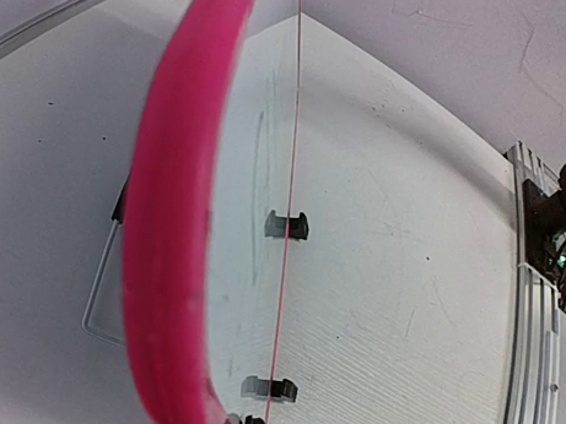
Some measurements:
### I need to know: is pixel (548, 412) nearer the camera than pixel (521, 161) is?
yes

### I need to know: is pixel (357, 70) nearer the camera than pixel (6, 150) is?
no

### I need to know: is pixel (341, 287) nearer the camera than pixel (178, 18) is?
yes

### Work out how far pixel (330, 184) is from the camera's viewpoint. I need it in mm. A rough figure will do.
468 mm

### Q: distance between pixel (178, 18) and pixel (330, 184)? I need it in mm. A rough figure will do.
320 mm

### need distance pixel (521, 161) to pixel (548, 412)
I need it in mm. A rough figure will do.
462 mm

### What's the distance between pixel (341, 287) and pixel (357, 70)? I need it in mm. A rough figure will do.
395 mm

